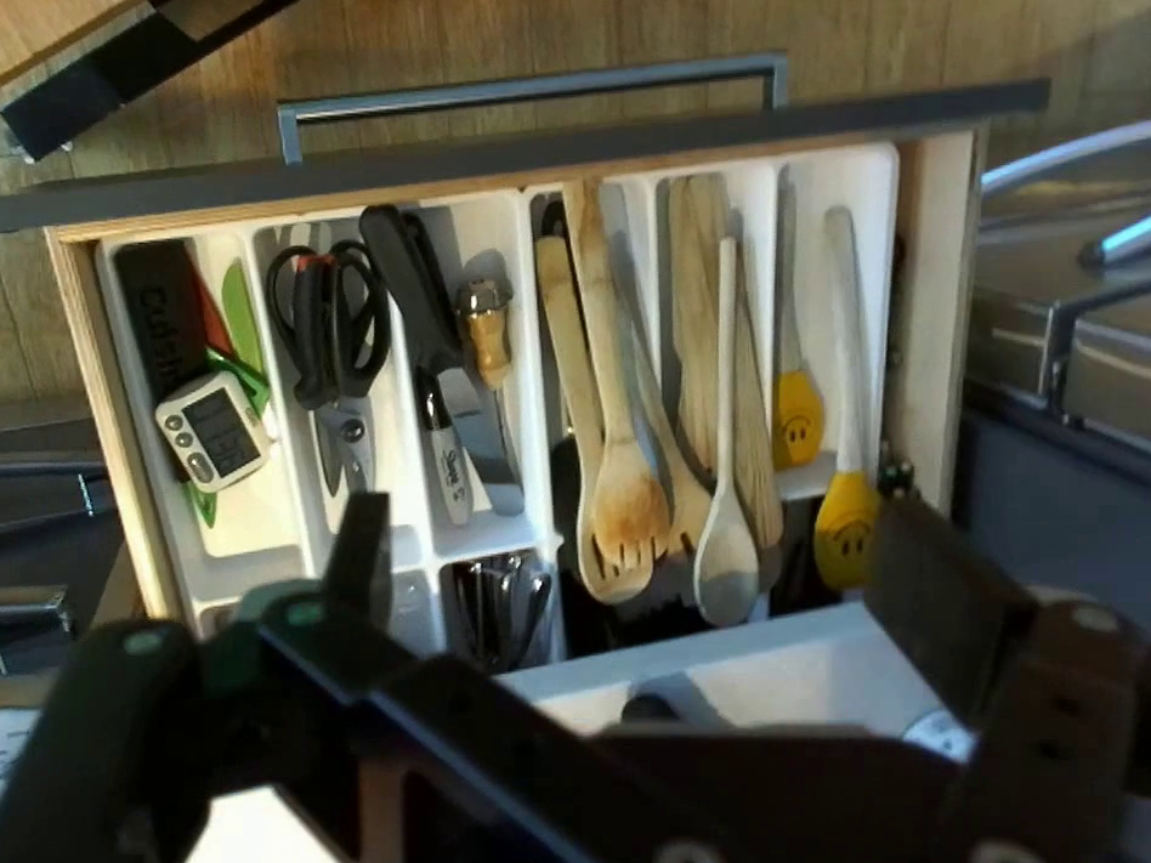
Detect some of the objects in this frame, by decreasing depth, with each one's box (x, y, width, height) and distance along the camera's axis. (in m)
1. wooden spatula: [772, 169, 54, 300]; 0.747 m
2. wooden spatula: [813, 206, 67, 384]; 0.740 m
3. wooden spoon: [694, 238, 66, 388]; 0.709 m
4. white utensil tray: [95, 143, 803, 509]; 0.696 m
5. wooden spatula: [668, 177, 51, 306]; 0.669 m
6. wooden spoon: [563, 178, 107, 392]; 0.666 m
7. wooden spoon: [535, 237, 118, 367]; 0.639 m
8. wooden handled tool: [459, 279, 52, 112]; 0.639 m
9. white digital timer: [155, 370, 116, 123]; 0.633 m
10. green plastic utensil: [221, 261, 45, 113]; 0.628 m
11. black scissors: [266, 240, 125, 254]; 0.615 m

